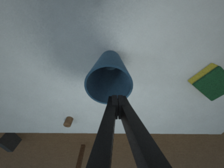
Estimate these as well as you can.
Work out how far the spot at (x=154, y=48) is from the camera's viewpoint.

approximately 21.1 cm

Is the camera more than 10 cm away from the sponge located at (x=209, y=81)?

yep

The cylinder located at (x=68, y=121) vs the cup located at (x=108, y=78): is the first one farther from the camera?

yep

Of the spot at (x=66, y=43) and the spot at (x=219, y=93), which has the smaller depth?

the spot at (x=66, y=43)

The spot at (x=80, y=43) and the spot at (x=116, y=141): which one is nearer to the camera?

the spot at (x=80, y=43)

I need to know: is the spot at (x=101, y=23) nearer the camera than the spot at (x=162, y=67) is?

yep

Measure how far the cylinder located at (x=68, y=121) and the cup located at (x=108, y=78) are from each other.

approximately 23.6 cm

